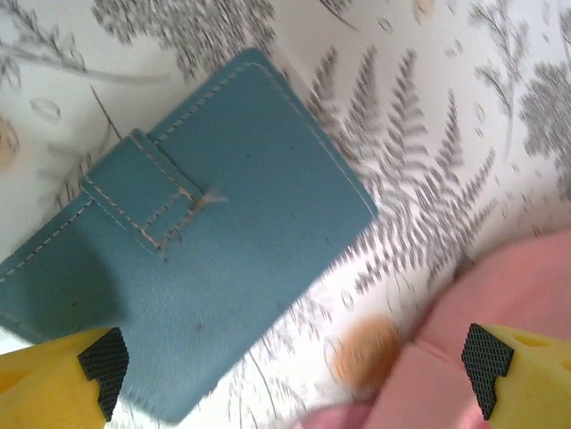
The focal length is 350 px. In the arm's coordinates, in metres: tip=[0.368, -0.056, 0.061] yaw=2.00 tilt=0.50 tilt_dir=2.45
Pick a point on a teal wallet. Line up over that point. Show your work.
Teal wallet: at (196, 259)
Spot straight below the gripper: (253, 292)
Gap right in the picture: about -0.018 m
Gap up in the picture: about 0.015 m
Picture right, in the arm's axes = (cos(yaw), sin(yaw)) = (cos(2.00), sin(2.00)) = (-0.416, 0.909)
Picture up, in the arm's axes = (-sin(yaw), cos(yaw)) = (-0.909, -0.416)
Move = gap right * picture right + gap up * picture up = -0.018 * (-0.416, 0.909) + 0.015 * (-0.909, -0.416) = (-0.006, -0.023) m
Goal = tip + move = (0.368, -0.056) + (-0.006, -0.023) = (0.362, -0.079) m
Length of the move = sqrt((-0.006)^2 + (-0.023)^2) = 0.024 m
Lined up before moving (within 0.02 m)? 0.024 >= 0.02, so no
